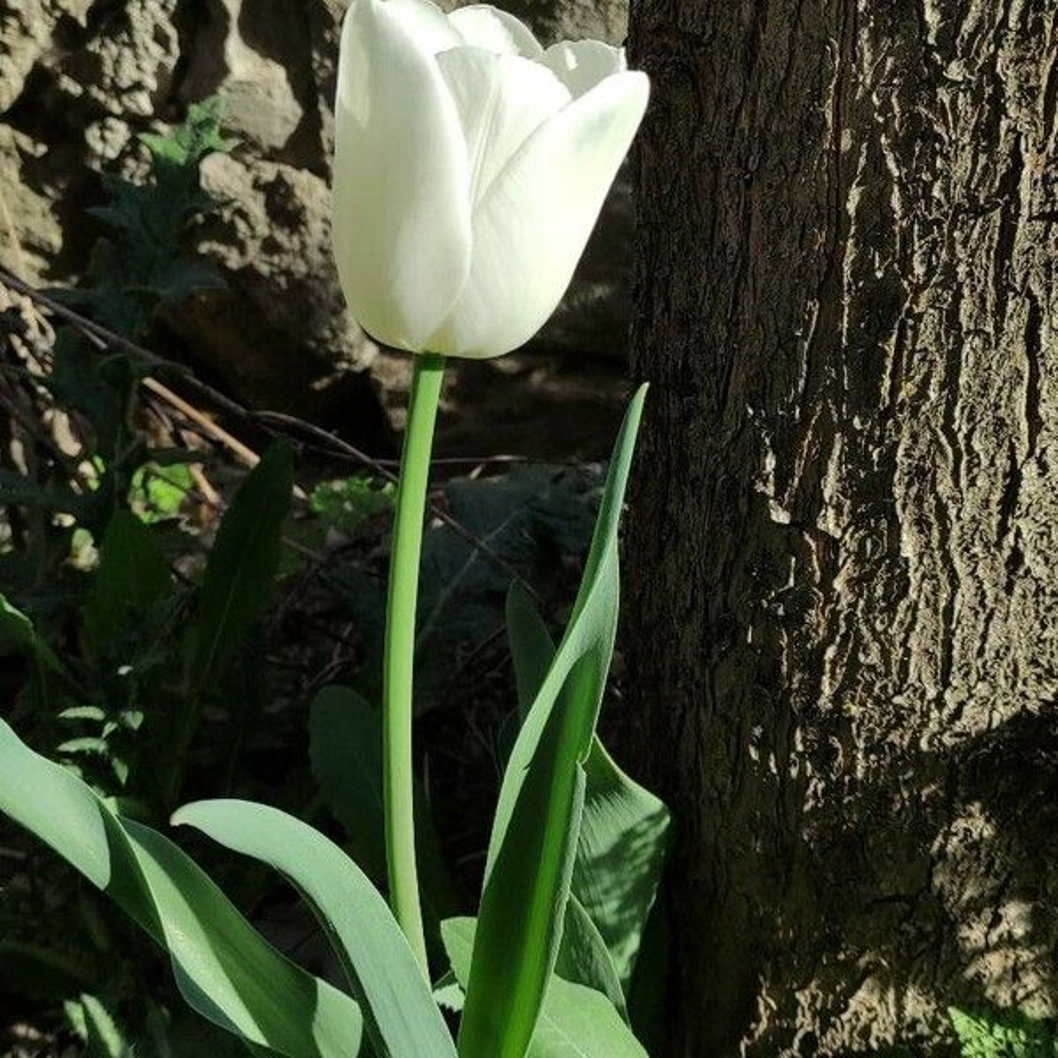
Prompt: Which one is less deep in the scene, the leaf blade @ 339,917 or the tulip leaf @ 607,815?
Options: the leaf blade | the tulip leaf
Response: the leaf blade

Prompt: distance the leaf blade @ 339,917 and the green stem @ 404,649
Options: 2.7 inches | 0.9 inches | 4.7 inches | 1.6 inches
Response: 2.7 inches

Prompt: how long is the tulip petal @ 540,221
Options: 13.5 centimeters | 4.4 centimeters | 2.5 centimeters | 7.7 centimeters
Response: 7.7 centimeters

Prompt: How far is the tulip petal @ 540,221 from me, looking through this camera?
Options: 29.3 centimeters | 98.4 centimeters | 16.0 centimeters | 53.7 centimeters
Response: 53.7 centimeters

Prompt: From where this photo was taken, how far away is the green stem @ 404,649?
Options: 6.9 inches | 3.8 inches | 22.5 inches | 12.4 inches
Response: 22.5 inches

